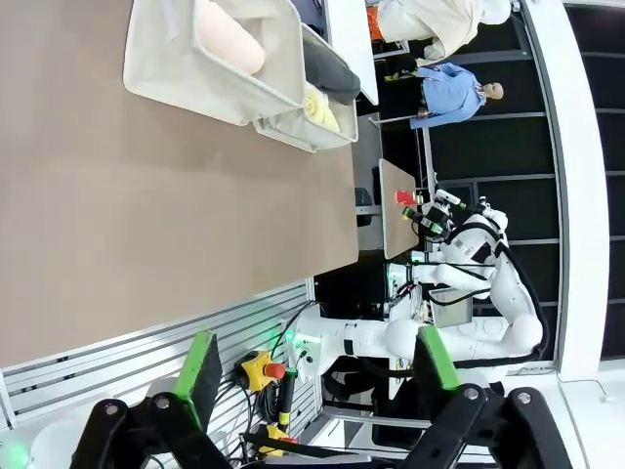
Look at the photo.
How far into the scene is the surface at (x=546, y=81), counting from the camera? Answer: About 11.8 feet.
Is the surface at (x=305, y=289) farther from the camera than the surface at (x=602, y=192)? Write 1 for yes and 0 for no. Answer: 0
Along the viewing direction, how far away is the surface at (x=535, y=418)? Answer: Around 0.3 feet.
Estimate depth: the surface at (x=145, y=447). Answer: 0.3 feet, roughly.
